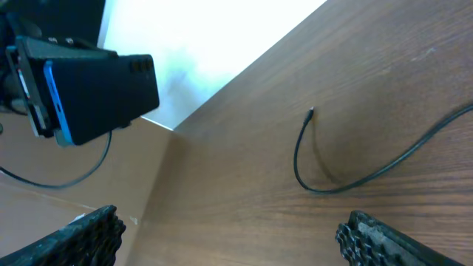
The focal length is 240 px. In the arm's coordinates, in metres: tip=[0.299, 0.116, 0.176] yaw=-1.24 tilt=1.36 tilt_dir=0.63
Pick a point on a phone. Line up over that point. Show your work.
Phone: pixel (102, 88)
Spot straight below the gripper: below the picture
Gap right in the picture ≈ -0.121 m
Gap up in the picture ≈ 0.161 m
Picture right, in the arm's axes = (cos(yaw), sin(yaw)) = (cos(-1.24), sin(-1.24)) = (0.325, -0.946)
Picture up, in the arm's axes = (-sin(yaw), cos(yaw)) = (0.946, 0.325)
Move = gap right × picture right + gap up × picture up = -0.121 × (0.325, -0.946) + 0.161 × (0.946, 0.325) = (0.113, 0.167) m
Target = tip + move = (0.299, 0.116) + (0.113, 0.167) = (0.412, 0.283) m
Distance to move = √(0.113² + 0.167²) = 0.202 m
Lined up to begin with (within 0.02 m)? 0.202 ≥ 0.02, so no
